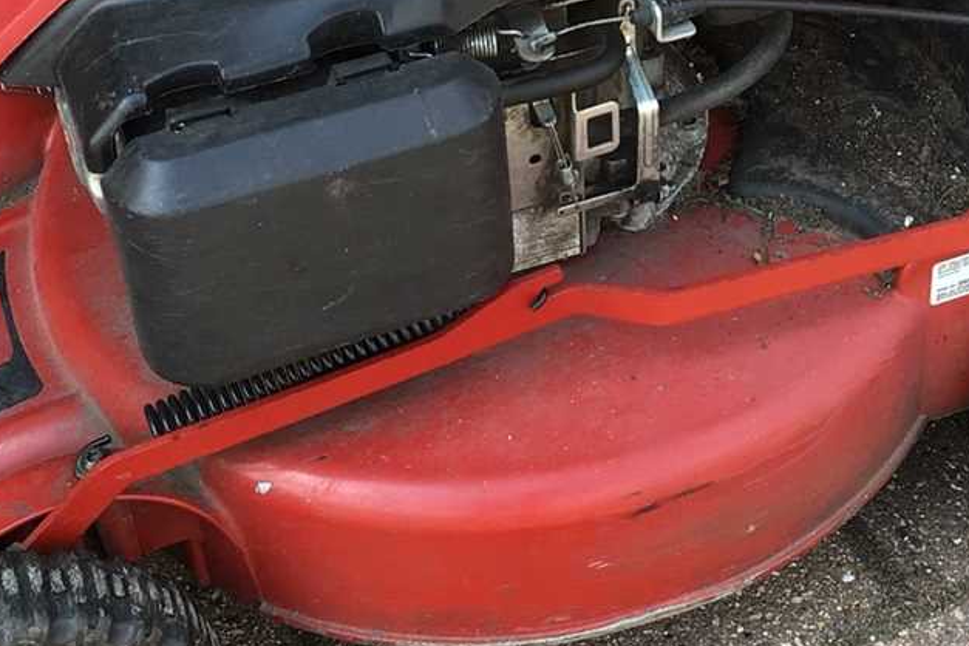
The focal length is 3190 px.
From where the picture was taken, the metal spring is about 1.30 m away.
At its longest, the metal spring measures roughly 0.13 m.
